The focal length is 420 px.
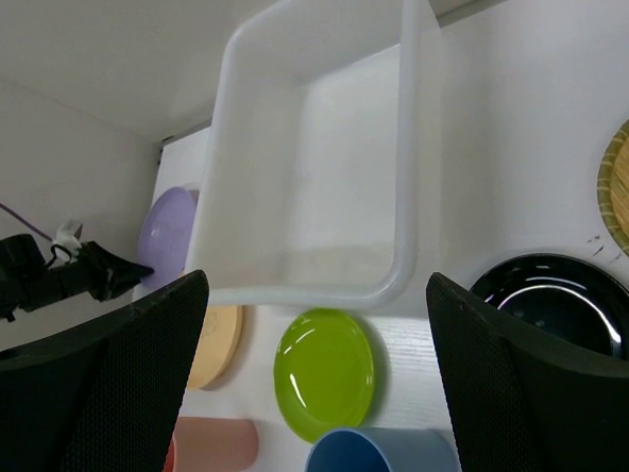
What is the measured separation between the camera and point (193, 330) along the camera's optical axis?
136mm

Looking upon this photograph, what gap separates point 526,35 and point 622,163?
0.184 meters

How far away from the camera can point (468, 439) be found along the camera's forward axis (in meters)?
0.103

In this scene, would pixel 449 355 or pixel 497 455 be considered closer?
pixel 497 455

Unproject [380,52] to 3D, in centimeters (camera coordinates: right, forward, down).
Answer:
(9.0, 55.6, -24.9)

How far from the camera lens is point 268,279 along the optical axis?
583mm

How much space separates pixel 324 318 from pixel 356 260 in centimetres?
7.9

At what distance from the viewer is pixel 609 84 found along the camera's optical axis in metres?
0.361

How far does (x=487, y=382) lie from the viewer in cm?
8.9

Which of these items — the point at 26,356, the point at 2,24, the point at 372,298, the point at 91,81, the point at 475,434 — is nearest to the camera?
the point at 26,356

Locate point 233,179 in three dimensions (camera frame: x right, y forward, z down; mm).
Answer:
(-107, 557, -76)

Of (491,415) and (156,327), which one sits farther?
(156,327)

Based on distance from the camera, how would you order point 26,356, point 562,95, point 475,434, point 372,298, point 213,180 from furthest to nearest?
1. point 213,180
2. point 562,95
3. point 372,298
4. point 475,434
5. point 26,356

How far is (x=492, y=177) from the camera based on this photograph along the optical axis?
415 mm

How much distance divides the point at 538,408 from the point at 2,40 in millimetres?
874

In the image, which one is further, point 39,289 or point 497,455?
point 39,289

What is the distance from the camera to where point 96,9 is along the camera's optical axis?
579mm

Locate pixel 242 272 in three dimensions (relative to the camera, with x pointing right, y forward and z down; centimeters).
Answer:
(-9.3, 55.1, 4.8)

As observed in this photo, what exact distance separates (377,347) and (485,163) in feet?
0.747

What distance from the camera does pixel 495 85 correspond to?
0.436m

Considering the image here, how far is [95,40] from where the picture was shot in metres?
0.648

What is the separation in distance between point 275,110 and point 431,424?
1.509 feet

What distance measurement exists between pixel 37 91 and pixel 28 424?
3.084 ft
